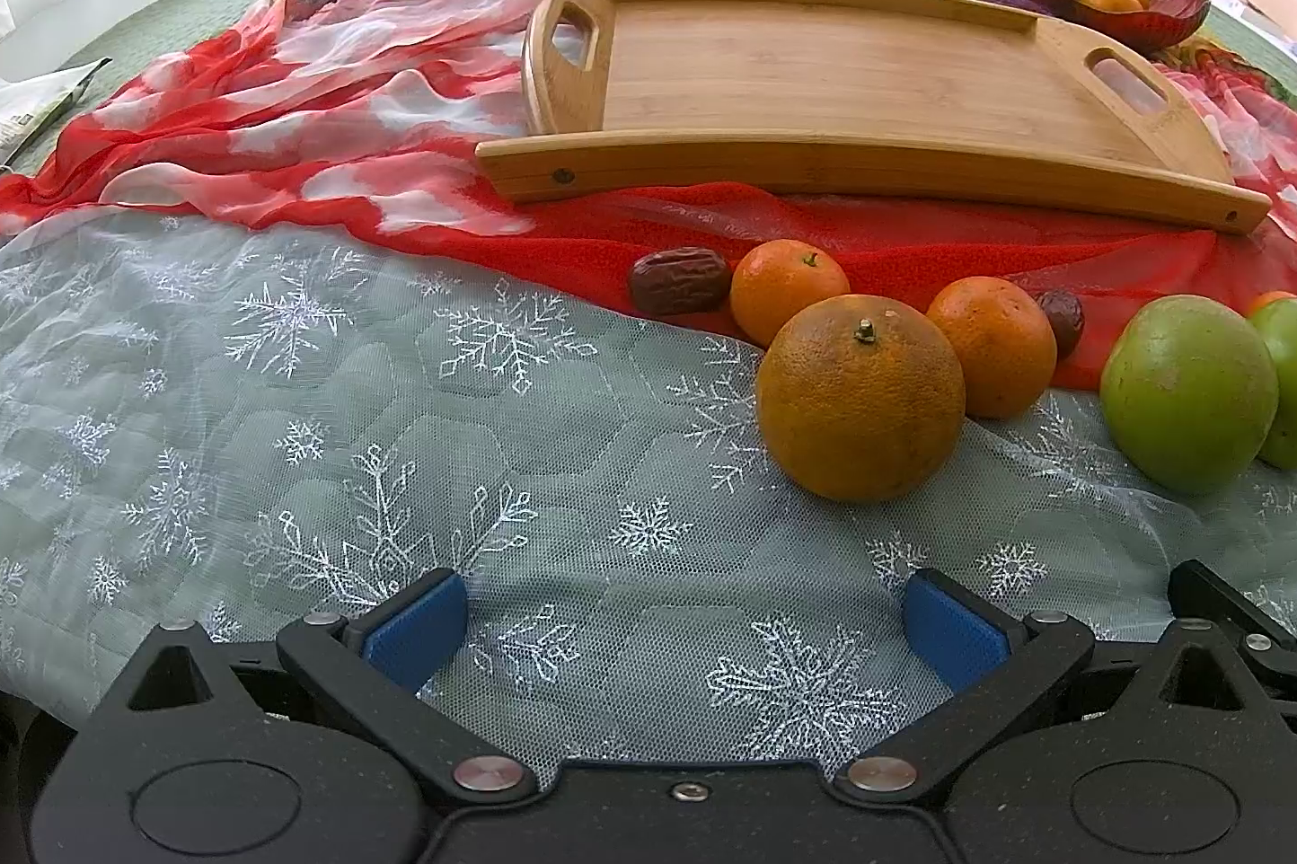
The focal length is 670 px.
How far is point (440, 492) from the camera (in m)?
0.157
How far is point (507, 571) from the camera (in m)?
0.145
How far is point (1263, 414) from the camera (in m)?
0.132
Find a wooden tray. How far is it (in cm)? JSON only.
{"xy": [780, 83], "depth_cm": 29.5}
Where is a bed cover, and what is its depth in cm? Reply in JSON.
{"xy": [235, 428], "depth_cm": 16.9}
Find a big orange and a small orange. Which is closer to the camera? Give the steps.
Big orange: at (860, 380), depth ≈ 14.0 cm
Small orange: at (780, 278), depth ≈ 17.8 cm
Compare the depths: 14.0 < 17.8
Answer: big orange
